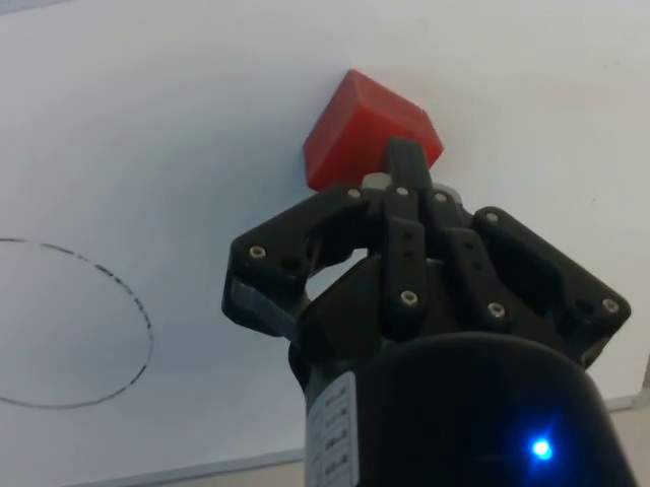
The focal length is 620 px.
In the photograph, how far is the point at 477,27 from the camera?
0.310 meters

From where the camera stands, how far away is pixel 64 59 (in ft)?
1.012

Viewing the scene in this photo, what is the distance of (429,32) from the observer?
12.21 inches

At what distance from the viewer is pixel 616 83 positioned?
1.090 feet

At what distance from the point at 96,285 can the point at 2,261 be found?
56 millimetres

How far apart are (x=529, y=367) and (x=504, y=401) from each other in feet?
0.037

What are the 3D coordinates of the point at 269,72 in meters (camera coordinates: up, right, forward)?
(0.093, -0.029, 0.317)

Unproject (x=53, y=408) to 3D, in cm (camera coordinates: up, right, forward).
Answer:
(-11.4, -20.2, 46.1)

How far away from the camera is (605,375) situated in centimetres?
47.7

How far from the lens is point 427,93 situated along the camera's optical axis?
329 millimetres

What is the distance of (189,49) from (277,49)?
0.044 meters

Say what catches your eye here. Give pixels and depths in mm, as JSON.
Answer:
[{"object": "cube", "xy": [368, 126], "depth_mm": 280}]

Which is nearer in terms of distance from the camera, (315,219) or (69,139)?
(315,219)

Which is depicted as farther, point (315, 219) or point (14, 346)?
point (14, 346)

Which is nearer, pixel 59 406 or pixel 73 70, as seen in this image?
pixel 73 70

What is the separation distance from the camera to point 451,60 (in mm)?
319

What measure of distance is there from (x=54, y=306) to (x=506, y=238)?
32.0 centimetres

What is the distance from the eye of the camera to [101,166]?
0.344 m
